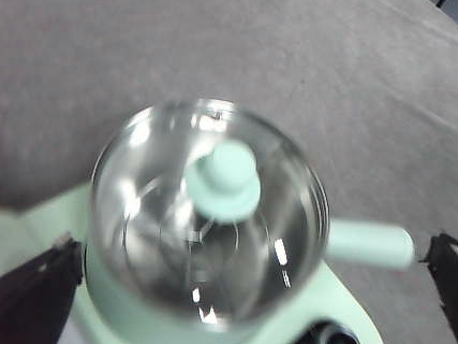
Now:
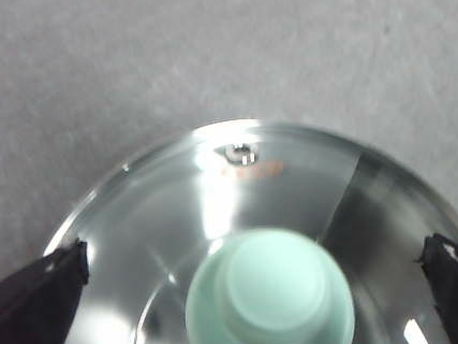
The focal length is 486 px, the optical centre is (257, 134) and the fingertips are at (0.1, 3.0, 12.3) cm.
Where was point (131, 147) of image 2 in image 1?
[113, 120]
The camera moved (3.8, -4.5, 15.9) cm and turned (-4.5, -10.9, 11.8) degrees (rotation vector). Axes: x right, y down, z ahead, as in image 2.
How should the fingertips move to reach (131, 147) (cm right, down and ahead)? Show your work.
Same point in image 1: (113, 120)
Lens distortion: small
Corrected for the turn = (113, 120) rotated by (4.5, 10.9, -11.8) degrees = (205, 103)
Shift in x = 205 − 131 = 74 px
Pixels from centre = 205 − 257 = -52 px
Depth = (focal length × move right − pixels from centre × move ahead) / shift = (486 × 3.8 − (-52) × 15.9) / 74 = (1846.8 − (-826.8)) / 74 = 2673.6 / 74 = 36.1 cm
Right of the camera = (x − centre x) × depth / focal length = (131 − 257) × 36.1 / 486 = -9.4 cm
Down from the camera = (y − centre y) × depth / focal length = (147 − 134) × 36.1 / 486 = 1.0 cm
From the fingertips = (right, down, depth) − fingertips = (-9.4, 1.0, 36.1) − (0.1, 3.0, 12.3) = (-9.5, -2.0, 23.8) cm
Between the fingers? no
